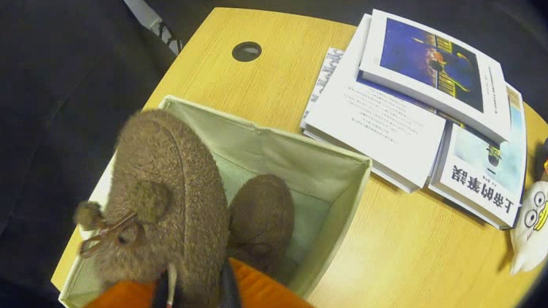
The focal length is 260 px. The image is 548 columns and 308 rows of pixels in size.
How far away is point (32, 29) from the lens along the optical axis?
349 millimetres

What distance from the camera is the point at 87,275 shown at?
0.186 meters

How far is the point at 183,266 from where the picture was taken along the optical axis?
10.7 centimetres

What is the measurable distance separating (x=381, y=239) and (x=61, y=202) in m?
0.892

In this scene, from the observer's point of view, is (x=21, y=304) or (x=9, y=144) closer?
(x=9, y=144)

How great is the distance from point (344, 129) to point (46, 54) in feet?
2.276

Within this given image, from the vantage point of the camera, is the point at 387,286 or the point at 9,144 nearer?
the point at 387,286

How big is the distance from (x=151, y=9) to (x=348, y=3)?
1.909 feet

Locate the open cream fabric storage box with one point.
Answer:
[333,183]

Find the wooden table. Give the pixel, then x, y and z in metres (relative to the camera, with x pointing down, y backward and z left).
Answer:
[396,279], at (0.186, -0.291, -0.184)

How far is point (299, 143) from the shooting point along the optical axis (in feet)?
0.668

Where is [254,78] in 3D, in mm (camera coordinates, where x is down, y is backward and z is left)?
(-154, -452, 29)

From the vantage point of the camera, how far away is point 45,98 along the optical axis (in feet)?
1.553

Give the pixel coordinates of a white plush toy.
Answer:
[538, 223]

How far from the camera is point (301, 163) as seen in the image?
248 millimetres

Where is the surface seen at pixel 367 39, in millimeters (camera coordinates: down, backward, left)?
(-180, -320, -144)

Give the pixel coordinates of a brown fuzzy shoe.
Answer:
[166, 199]

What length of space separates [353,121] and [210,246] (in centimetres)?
24.5

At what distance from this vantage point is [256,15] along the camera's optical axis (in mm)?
532

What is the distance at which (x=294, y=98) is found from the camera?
42.4 cm

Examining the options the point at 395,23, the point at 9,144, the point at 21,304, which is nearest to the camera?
the point at 395,23
